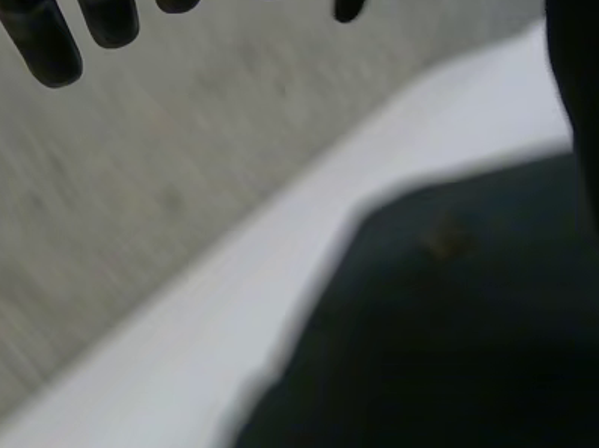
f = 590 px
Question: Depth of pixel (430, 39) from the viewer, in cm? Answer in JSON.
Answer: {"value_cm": 88}

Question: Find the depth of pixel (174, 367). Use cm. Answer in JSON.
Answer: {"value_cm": 43}

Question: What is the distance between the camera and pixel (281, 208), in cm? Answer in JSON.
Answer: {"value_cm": 64}

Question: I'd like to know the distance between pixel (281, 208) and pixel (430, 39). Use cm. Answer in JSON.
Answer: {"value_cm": 41}

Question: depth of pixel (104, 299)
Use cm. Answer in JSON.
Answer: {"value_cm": 59}

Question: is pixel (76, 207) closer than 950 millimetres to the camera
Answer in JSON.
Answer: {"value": true}

